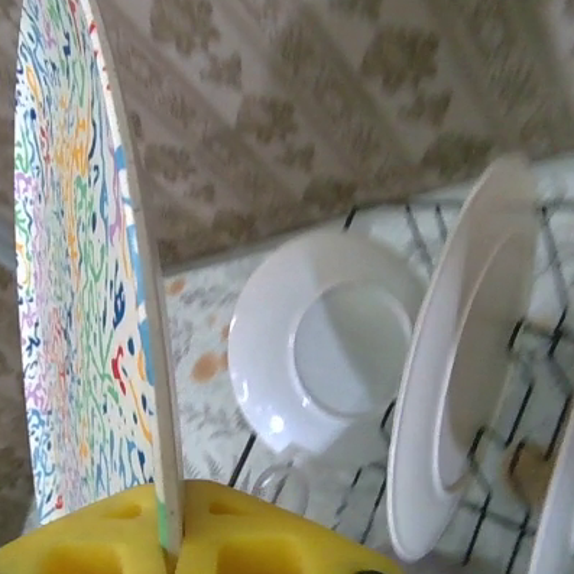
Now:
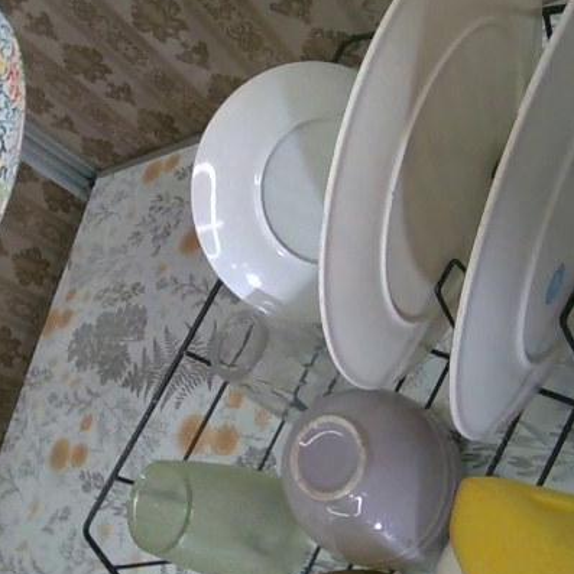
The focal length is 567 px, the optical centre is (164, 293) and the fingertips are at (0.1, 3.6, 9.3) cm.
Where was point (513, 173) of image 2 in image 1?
out of view
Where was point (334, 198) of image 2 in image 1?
[401, 414]
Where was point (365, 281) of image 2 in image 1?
[421, 476]
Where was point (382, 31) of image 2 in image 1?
[435, 281]
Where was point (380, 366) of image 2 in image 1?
[427, 535]
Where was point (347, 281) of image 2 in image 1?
[409, 479]
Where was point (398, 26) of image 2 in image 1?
[447, 268]
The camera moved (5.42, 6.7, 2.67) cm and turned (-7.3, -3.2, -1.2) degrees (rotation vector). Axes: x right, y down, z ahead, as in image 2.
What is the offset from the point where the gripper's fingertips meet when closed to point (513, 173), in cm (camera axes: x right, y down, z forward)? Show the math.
Match in image 1: out of view, so can't triangulate
Estimated depth ~ 18.2 cm
Right of the camera = (x - centre x) * depth / focal length = (513 - 164) * 18.2 / 567 = 11.2 cm
Down from the camera = (y - centre y) * depth / focal length = (173 - 293) * 18.2 / 567 = -3.9 cm
Offset = (right, down, depth) - fingertips = (11.2, -3.9, 18.2) - (0.1, 3.6, 9.3) = (11.1, -7.5, 8.9) cm
Between the fingers? no
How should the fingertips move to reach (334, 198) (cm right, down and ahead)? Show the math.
Match in image 1: (401, 414)
Lens distortion: small
With the camera's turn undone = (401, 414) rotated by (7.3, 3.2, 1.2) degrees = (432, 347)
Parallax in y = 347 - 198 = 149 px
Pixels from centre = 347 - 293 = 54 px
Depth = (focal length * move down - pixels from centre * move ahead) / parallax = (567 * 6.7 - 54 * 2.67) / 149 = (3798.9 - 144.18) / 149 = 3654.72 / 149 = 24.5 cm
Right of the camera = (x - centre x) * depth / focal length = (334 - 164) * 24.5 / 567 = 7.3 cm
Down from the camera = (y - centre y) * depth / focal length = (198 - 293) * 24.5 / 567 = -4.1 cm
Offset = (right, down, depth) - fingertips = (7.3, -4.1, 24.5) - (0.1, 3.6, 9.3) = (7.2, -7.7, 15.2) cm
Between the fingers? no
